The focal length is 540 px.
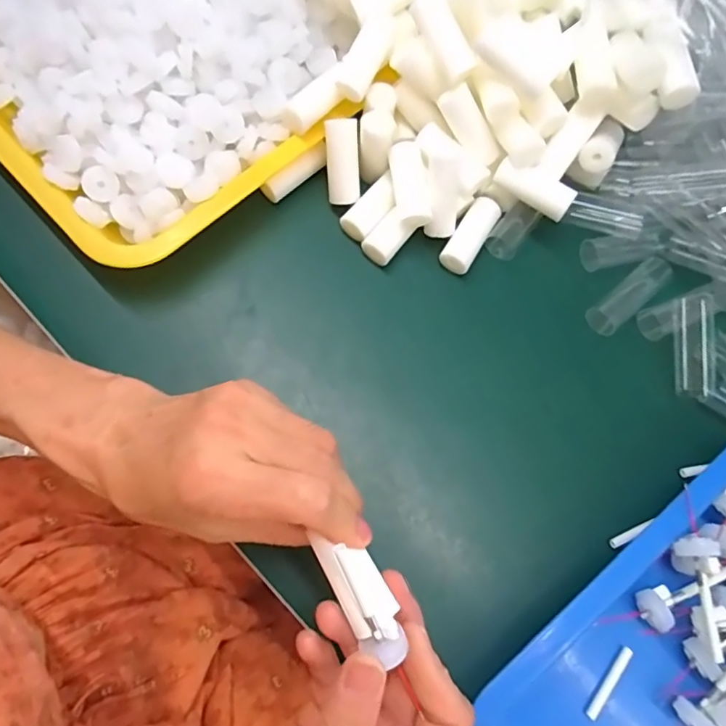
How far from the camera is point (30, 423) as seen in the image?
0.823ft

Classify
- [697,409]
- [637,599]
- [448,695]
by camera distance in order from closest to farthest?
[448,695] → [637,599] → [697,409]

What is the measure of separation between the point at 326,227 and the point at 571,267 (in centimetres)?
16.5

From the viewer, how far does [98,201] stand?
331mm

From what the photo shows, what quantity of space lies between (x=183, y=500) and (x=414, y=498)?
14.7 cm

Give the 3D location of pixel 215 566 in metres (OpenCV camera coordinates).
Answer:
(-0.131, 0.181, 0.481)

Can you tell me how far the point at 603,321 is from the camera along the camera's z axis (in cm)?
34.3

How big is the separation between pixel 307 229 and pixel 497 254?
127 millimetres

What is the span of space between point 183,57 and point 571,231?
266 mm

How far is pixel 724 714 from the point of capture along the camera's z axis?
266 mm

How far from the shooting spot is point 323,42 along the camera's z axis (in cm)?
36.8

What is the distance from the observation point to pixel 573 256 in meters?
0.358

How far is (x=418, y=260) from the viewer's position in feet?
1.168

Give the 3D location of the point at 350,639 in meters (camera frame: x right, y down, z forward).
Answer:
(-0.005, 0.118, 0.230)

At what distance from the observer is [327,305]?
349 mm

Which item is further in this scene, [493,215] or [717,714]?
[493,215]

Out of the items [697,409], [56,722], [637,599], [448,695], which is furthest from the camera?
[697,409]

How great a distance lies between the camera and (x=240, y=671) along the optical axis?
1.547 ft

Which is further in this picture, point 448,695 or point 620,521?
point 620,521

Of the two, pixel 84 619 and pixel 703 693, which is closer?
pixel 703 693

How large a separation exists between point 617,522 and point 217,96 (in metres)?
0.348

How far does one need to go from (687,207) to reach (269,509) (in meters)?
0.323

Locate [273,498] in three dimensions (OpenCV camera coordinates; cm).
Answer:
(-3.4, 5.1, 20.4)
